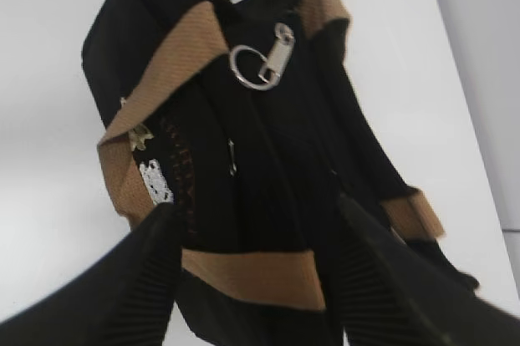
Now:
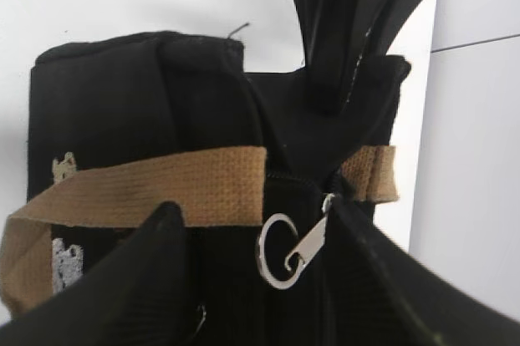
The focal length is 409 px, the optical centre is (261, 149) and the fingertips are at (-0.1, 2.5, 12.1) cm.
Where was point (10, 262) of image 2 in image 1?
[117, 191]
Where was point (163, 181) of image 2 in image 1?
[165, 61]
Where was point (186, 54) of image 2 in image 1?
out of view
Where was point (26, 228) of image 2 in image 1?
[114, 156]
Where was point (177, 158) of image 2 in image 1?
[166, 41]
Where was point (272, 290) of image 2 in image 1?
[254, 91]
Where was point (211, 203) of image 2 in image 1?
[193, 53]
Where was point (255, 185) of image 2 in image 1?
[212, 26]
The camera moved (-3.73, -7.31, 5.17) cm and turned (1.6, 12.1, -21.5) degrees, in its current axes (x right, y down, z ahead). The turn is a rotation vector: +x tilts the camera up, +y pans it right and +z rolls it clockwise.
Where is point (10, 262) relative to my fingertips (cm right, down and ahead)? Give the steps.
Same point in image 1: (117, 191)
Lens distortion: small
Without the rotation = (117, 191) rotated by (-1.6, -12.1, 21.5) degrees = (4, 128)
Disparity in y = 128 - 262 = -134 px
Pixels from centre = 128 - 149 = -21 px
Depth = (focal length * move down - pixels from centre * move ahead) / disparity = (409 * (-7.31) - (-21) * 5.17) / (-134) = (-2989.79 - (-108.57)) / (-134) = -2881.22 / (-134) = 21.5 cm
Right of the camera = (x - centre x) * depth / focal length = (10 - 261) * 21.5 / 409 = -13.2 cm
Down from the camera = (y - centre y) * depth / focal length = (262 - 149) * 21.5 / 409 = 5.9 cm
Offset = (right, down, depth) - fingertips = (-13.2, 5.9, 21.5) - (-0.1, 2.5, 12.1) = (-13.1, 3.4, 9.4) cm
Is that point where the fingertips would close? no
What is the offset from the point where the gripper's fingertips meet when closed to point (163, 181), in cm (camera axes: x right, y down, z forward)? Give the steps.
Same point in image 1: (165, 61)
Lens distortion: small
Without the rotation = (165, 61) rotated by (-1.6, -12.1, 21.5) degrees = (111, 20)
Disparity in y = 20 - 181 = -161 px
Pixels from centre = 20 - 149 = -129 px
Depth = (focal length * move down - pixels from centre * move ahead) / disparity = (409 * (-7.31) - (-129) * 5.17) / (-161) = (-2989.79 - (-666.93)) / (-161) = -2322.86 / (-161) = 14.4 cm
Right of the camera = (x - centre x) * depth / focal length = (163 - 261) * 14.4 / 409 = -3.5 cm
Down from the camera = (y - centre y) * depth / focal length = (181 - 149) * 14.4 / 409 = 1.1 cm
Offset = (right, down, depth) - fingertips = (-3.5, 1.1, 14.4) - (-0.1, 2.5, 12.1) = (-3.4, -1.4, 2.3) cm
Is that point where the fingertips would close? no
